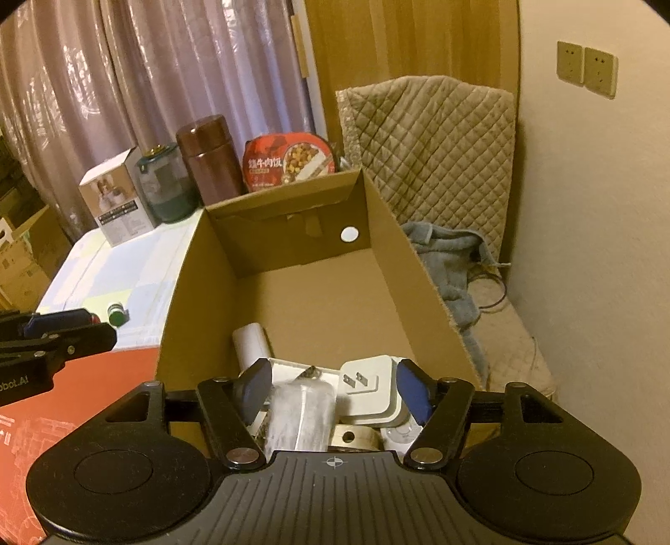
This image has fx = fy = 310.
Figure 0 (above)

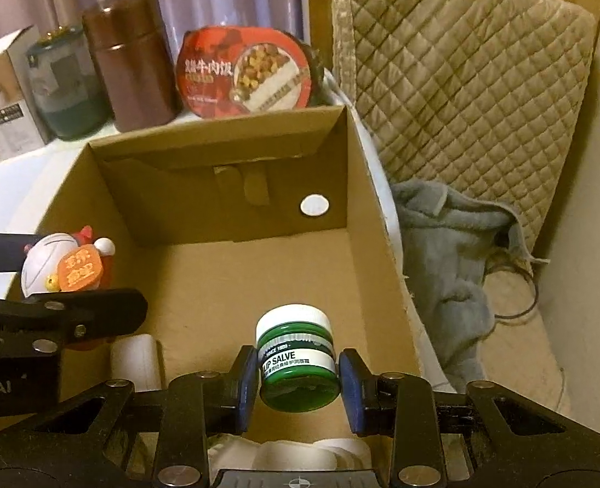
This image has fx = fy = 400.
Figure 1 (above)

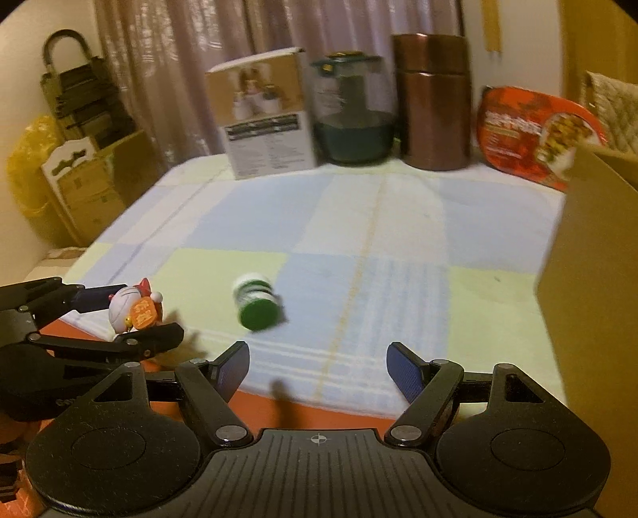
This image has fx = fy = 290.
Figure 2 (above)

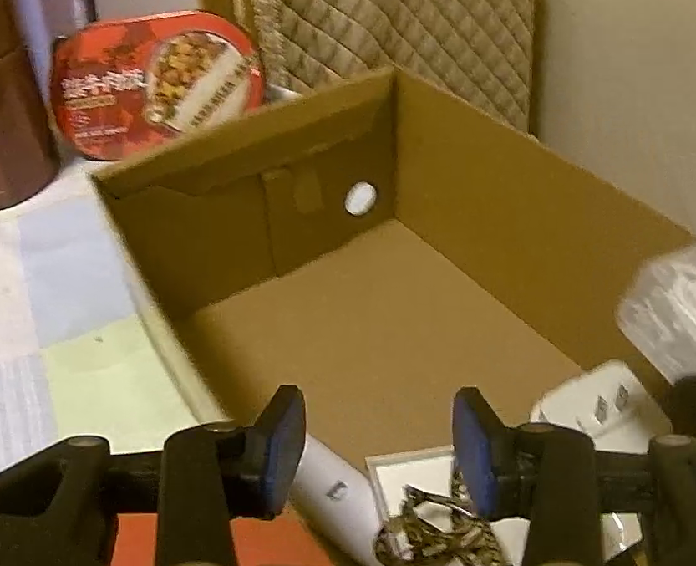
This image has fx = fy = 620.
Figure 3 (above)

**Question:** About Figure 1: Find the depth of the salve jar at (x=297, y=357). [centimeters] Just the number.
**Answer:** 12.7

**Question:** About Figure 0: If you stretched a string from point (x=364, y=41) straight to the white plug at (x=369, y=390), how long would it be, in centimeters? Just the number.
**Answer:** 63.9

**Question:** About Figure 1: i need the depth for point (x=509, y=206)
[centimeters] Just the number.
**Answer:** 61.2

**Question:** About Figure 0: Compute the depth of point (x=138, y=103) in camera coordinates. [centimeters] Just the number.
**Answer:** 105.9

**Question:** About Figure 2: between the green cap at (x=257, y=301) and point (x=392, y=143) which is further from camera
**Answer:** point (x=392, y=143)

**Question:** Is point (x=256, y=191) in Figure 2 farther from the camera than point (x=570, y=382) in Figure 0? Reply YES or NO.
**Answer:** NO

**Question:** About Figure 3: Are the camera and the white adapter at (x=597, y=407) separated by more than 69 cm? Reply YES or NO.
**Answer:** NO

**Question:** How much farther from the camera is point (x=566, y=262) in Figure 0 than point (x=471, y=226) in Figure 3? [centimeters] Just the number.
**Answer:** 19.0

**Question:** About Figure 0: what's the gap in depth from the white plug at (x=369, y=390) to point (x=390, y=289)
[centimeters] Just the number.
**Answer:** 12.5

